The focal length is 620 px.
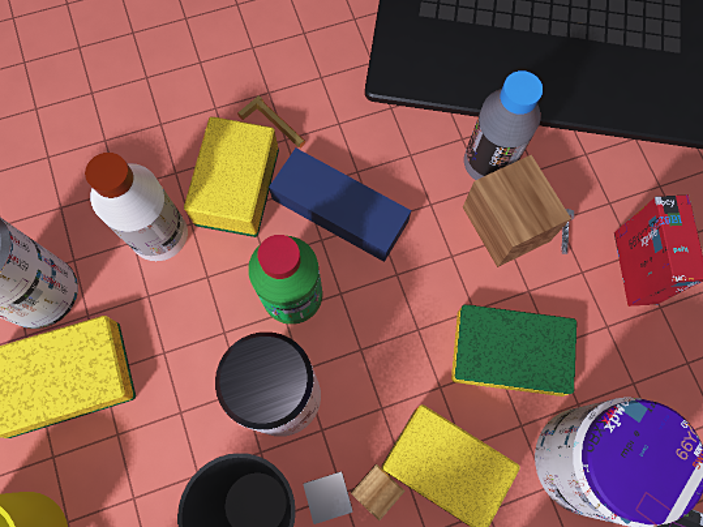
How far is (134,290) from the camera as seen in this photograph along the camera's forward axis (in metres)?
0.559

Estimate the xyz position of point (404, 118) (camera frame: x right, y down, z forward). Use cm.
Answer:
(5.2, -14.2, 61.3)

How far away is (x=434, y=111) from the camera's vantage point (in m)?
0.615

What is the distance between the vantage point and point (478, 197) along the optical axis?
1.766 feet

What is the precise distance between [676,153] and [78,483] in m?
0.619

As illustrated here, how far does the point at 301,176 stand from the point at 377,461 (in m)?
0.256

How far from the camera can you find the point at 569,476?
1.416 feet

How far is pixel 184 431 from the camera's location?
0.522m

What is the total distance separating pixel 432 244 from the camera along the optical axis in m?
0.573

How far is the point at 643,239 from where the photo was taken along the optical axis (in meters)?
0.521

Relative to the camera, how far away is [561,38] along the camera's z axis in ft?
2.059

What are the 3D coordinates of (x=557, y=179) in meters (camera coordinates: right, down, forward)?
(0.197, -0.080, 0.594)

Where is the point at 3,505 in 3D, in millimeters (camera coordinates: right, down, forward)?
(-243, 169, 435)

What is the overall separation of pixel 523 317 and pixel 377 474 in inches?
7.07

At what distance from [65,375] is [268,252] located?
20.4cm

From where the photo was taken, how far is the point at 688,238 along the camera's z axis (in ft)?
1.597
